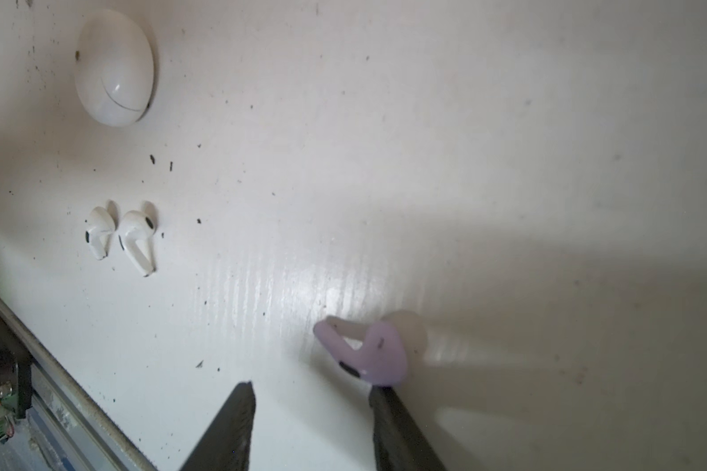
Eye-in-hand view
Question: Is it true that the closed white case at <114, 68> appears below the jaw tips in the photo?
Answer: No.

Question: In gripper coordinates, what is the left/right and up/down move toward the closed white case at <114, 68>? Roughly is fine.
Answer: To line the gripper up with the closed white case at <114, 68> in its own frame, it should move 9cm to the left and 9cm up.

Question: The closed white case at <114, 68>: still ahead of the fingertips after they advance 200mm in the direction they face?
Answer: No

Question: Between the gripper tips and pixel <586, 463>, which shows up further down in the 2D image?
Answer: In the 2D image, pixel <586, 463> appears further down.

